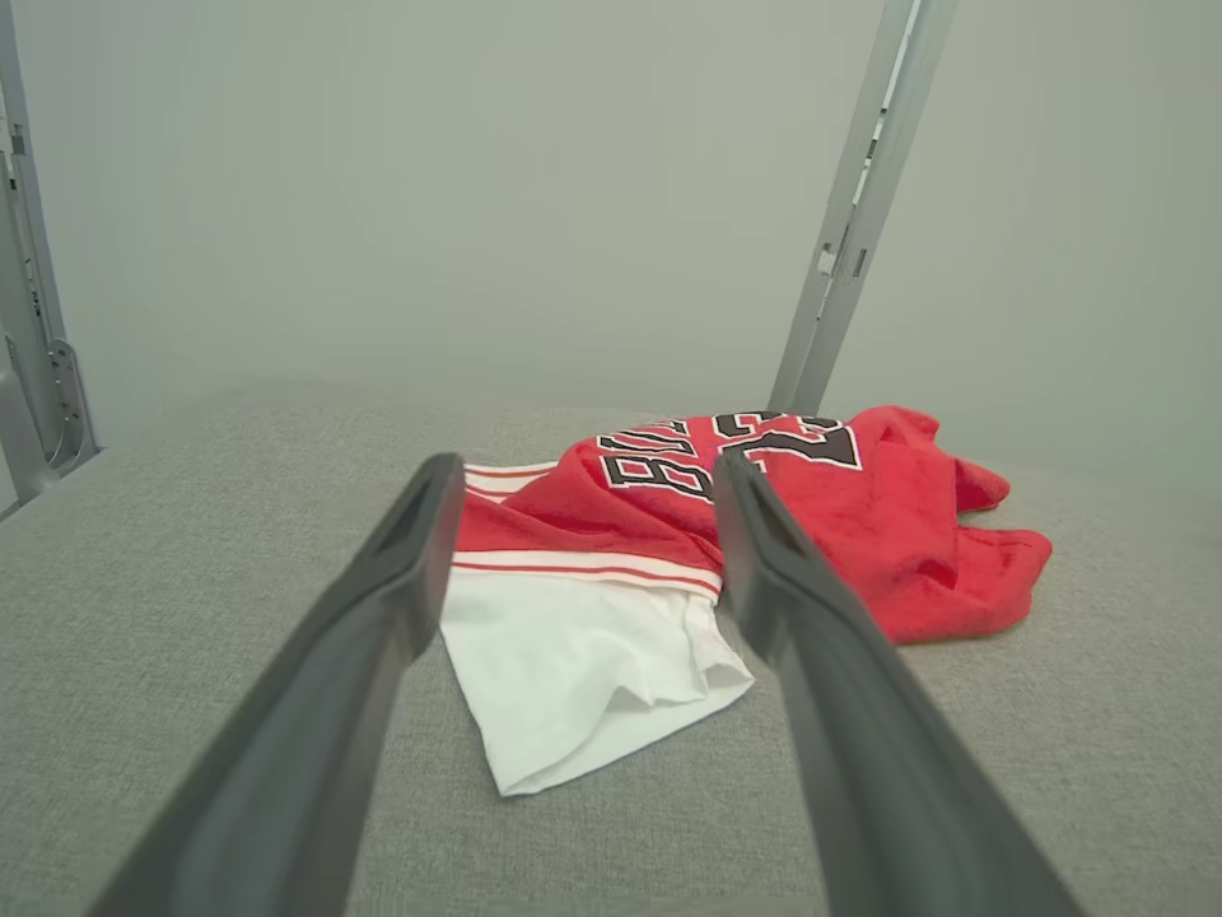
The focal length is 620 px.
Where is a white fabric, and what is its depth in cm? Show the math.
Pixel: (595, 660)
Opposite edges: (463, 692), (711, 601)
Apparent size = sqrt((711 - 463)^2 + (692 - 601)^2) = 264 px
Real size: about 12.2 cm
Distance from the camera = focal length * real size / apparent size = 620 * 12.2 / 264 = 28.7 cm
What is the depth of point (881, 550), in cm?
31.6
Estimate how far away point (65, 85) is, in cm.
68.6
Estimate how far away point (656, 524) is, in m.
0.322
